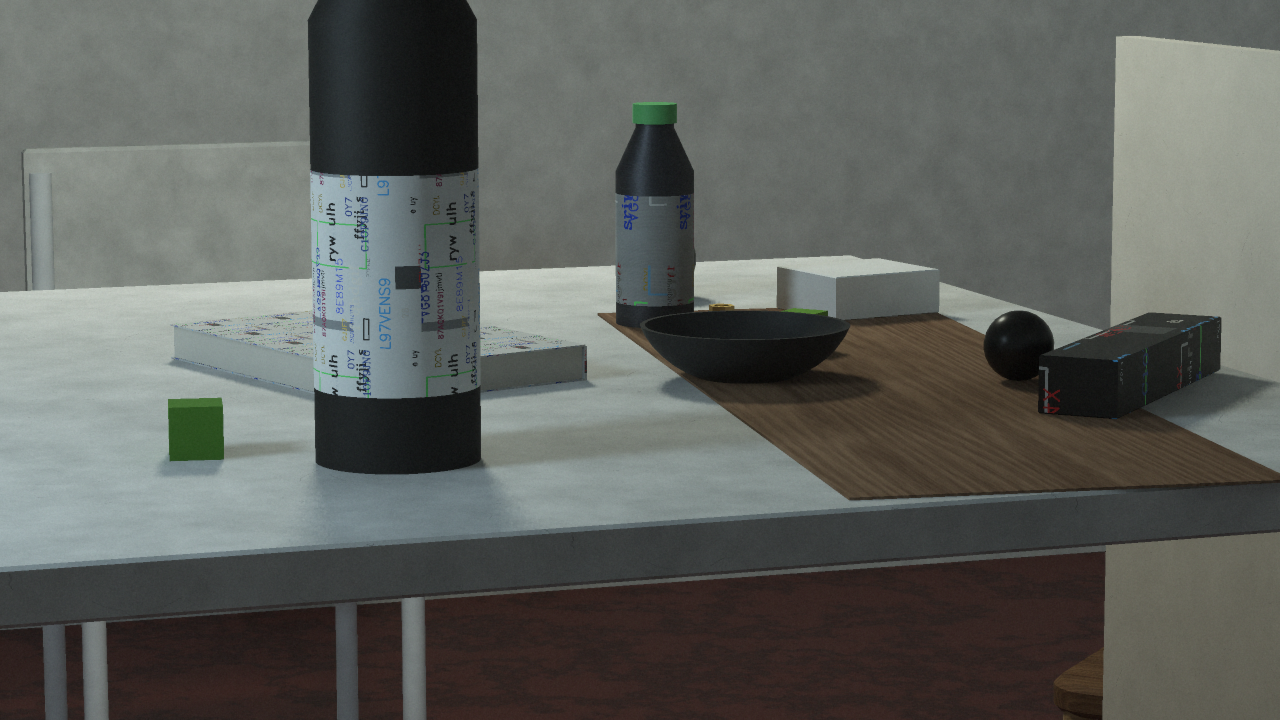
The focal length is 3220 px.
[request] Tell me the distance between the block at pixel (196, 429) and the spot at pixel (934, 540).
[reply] 0.40 m.
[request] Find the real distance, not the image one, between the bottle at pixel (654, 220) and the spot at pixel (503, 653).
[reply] 2.85 m.
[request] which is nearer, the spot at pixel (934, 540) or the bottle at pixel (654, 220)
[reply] The spot at pixel (934, 540).
